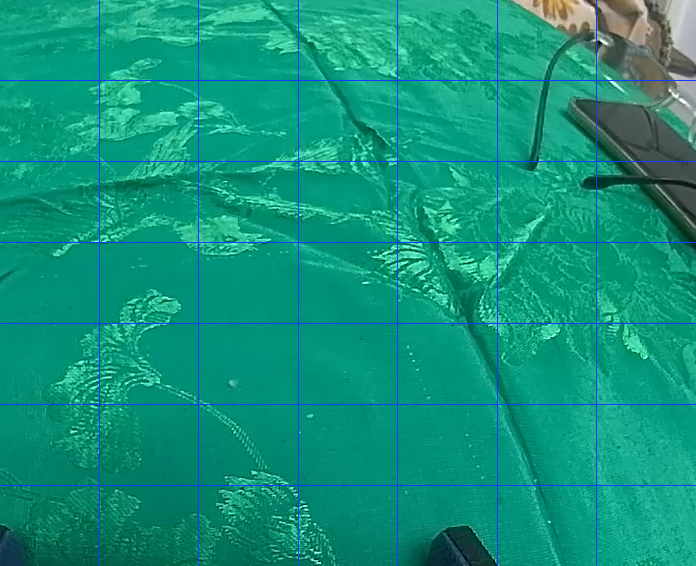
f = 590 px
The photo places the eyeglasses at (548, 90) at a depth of 32.1 centimetres.
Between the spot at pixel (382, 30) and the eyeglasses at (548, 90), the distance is 10.8 centimetres.
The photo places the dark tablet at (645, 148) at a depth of 27.2 centimetres.
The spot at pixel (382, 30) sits 35.1 centimetres from the camera.
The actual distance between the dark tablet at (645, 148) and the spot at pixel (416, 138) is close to 12.8 centimetres.
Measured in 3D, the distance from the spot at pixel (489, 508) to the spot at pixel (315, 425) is 4.6 centimetres.
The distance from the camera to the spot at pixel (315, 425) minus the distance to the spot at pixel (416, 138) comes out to -10.9 centimetres.
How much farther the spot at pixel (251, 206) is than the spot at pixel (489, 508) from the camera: 6.7 centimetres.
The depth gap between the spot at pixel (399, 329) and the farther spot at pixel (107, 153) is 4.8 centimetres.
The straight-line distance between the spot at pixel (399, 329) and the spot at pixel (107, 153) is 13.2 centimetres.
